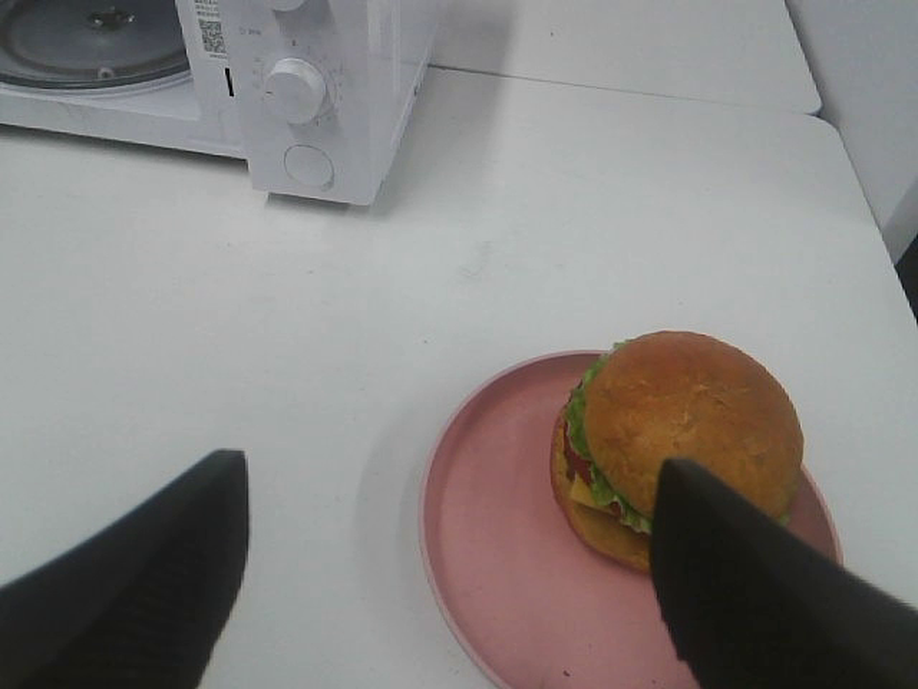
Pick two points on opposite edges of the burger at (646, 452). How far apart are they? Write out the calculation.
Actual size ≈ 11.6 cm
Endpoints: (552, 485), (791, 402)
Size in pixels = √((791 − 552)² + (485 − 402)²) = 253 px
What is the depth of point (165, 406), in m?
0.42
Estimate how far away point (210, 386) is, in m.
0.43
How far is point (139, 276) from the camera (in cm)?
48.7
